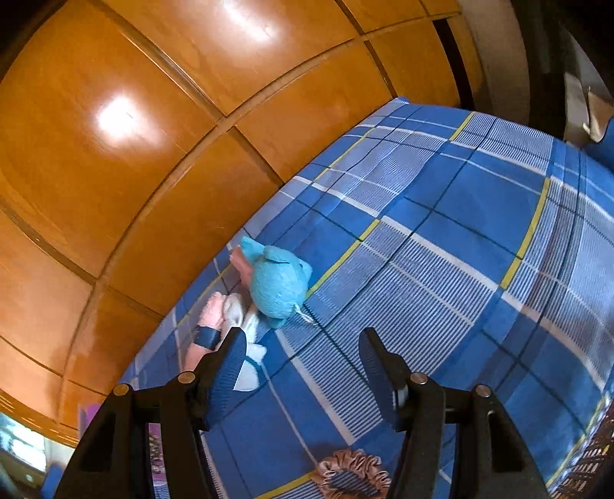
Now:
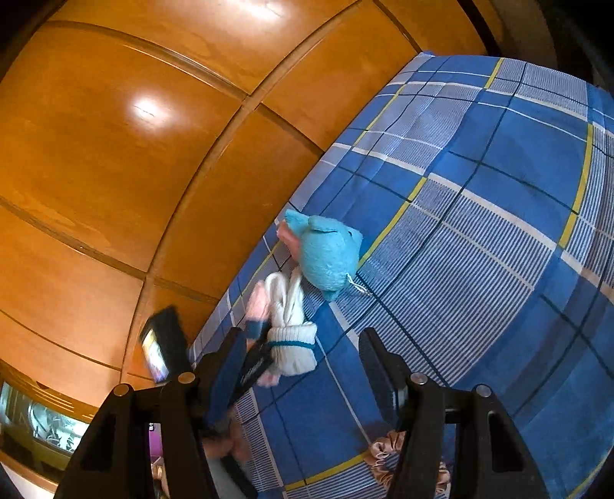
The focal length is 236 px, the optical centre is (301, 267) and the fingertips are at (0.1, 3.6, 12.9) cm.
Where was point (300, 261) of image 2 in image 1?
[250, 287]
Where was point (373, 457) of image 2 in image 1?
[321, 475]
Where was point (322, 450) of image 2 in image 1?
[268, 470]
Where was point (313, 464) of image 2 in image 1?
[259, 483]
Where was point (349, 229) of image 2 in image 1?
[300, 262]
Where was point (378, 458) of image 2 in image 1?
[326, 476]
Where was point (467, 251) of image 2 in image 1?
[412, 290]
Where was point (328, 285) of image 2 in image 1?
[276, 312]
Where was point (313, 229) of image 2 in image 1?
[267, 258]
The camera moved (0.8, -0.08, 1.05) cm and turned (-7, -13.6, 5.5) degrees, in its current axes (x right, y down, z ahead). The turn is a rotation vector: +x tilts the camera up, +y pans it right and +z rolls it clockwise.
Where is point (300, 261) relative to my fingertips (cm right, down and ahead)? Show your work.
In image 1: (250, 287)
Lens distortion: small
Corrected for the turn = (250, 287) rotated by (7, 13.6, -5.5) degrees = (308, 260)
Shift in x = 308 - 300 = 8 px, too small to triangulate
Depth ~ 22.8 cm
Right of the camera = (x - centre x) * depth / focal length = (300 - 301) * 22.8 / 236 = -0.1 cm
Down from the camera = (y - centre y) * depth / focal length = (261 - 267) * 22.8 / 236 = -0.6 cm
From the fingertips = (right, down, depth) - fingertips = (-0.1, -0.6, 22.8) - (0.1, 3.6, 12.9) = (-0.2, -4.2, 9.9) cm
Between the fingers? no
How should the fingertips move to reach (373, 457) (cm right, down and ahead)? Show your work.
In image 1: (321, 475)
Lens distortion: too large to triangulate
Depth ~ 13.3 cm
Right of the camera ~ 5.6 cm
Down from the camera ~ 14.7 cm
From the fingertips = (right, down, depth) - fingertips = (5.6, 14.7, 13.3) - (0.1, 3.6, 12.9) = (5.5, 11.1, 0.4) cm
Between the fingers? no
